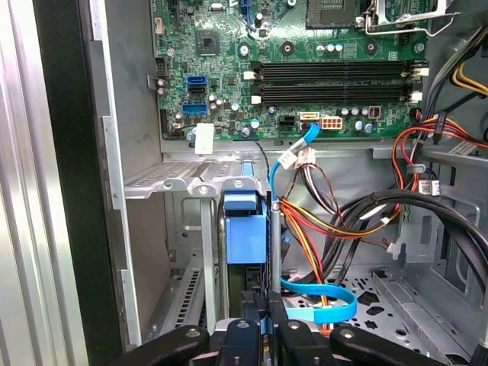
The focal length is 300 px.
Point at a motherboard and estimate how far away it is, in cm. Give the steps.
Pixel: (260, 69)
Edges: (156, 70), (425, 70)
Apparent size = 425 − 156 = 269 px
True size ≈ 23.4 cm
Depth = focal length × true size ÷ apparent size = 300 × 23.4 ÷ 269 = 26.1 cm
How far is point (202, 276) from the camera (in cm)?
30.1
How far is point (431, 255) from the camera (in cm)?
26.6
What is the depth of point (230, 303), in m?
0.174
